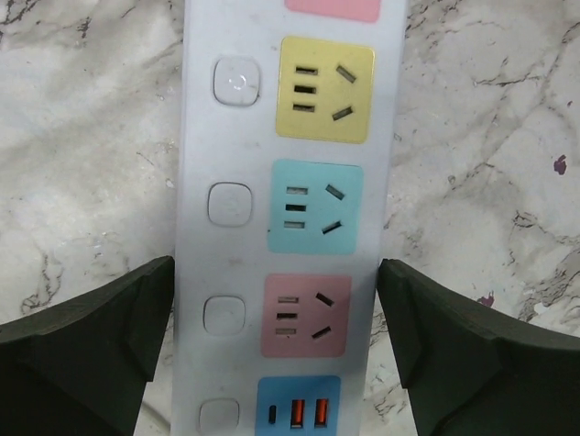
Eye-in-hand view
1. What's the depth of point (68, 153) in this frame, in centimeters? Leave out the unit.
14.6
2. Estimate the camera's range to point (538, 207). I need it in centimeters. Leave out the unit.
18.2
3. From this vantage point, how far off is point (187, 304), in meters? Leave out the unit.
0.131
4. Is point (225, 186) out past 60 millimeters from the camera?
Yes.
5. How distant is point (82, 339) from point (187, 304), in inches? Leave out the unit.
1.9
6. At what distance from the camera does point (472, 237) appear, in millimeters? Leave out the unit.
178
